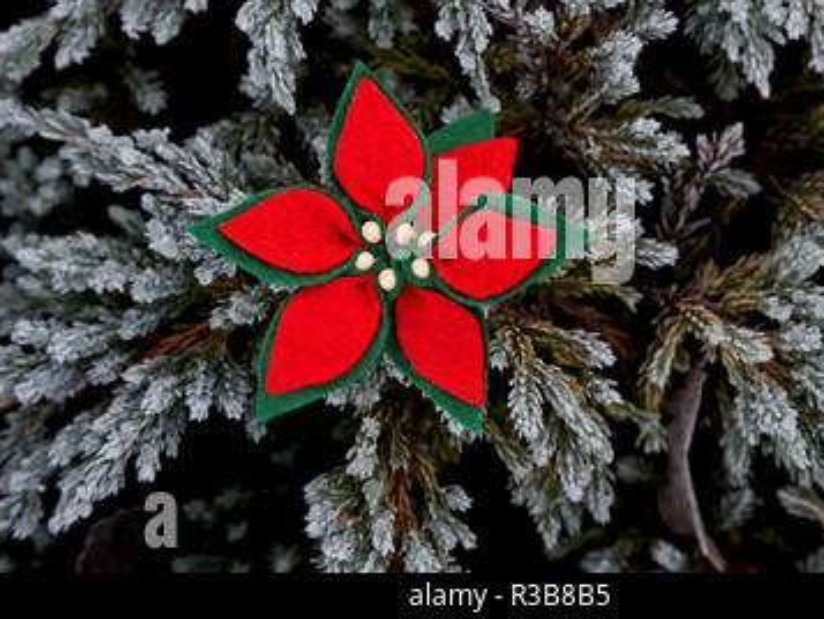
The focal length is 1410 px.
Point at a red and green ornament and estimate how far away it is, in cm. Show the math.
Position in the image: (393, 252)
Endpoints: (259, 359), (513, 160)
Size in pixels = √((513 - 259)² + (359 - 160)²) = 323 px
Real size ≈ 8.1 cm
Depth = focal length · real size / size in pixels = 1410 · 8.1 / 323 = 35.4 cm
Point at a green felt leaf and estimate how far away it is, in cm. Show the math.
Position in the image: (525, 213)
Endpoints: (409, 280), (575, 222)
Size in pixels = √((575 - 409)² + (280 - 222)²) = 176 px
Real size ≈ 4.2 cm
Depth = focal length · real size / size in pixels = 1410 · 4.2 / 176 = 33.6 cm
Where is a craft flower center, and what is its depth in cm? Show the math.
Position in the image: (395, 252)
Endpoints: (358, 252), (430, 264)
Size in pixels = √((430 - 358)² + (264 - 252)²) = 73 px
Real size ≈ 1.8 cm
Depth = focal length · real size / size in pixels = 1410 · 1.8 / 73 = 34.8 cm
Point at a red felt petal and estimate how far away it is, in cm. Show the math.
Position in the image: (377, 153)
Endpoints: (363, 77), (388, 220)
Size in pixels = √((388 - 363)² + (220 - 77)²) = 145 px
Real size ≈ 3.7 cm
Depth = focal length · real size / size in pixels = 1410 · 3.7 / 145 = 36.0 cm
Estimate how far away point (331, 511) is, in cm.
38.1
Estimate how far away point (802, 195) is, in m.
0.439
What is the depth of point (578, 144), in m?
0.410
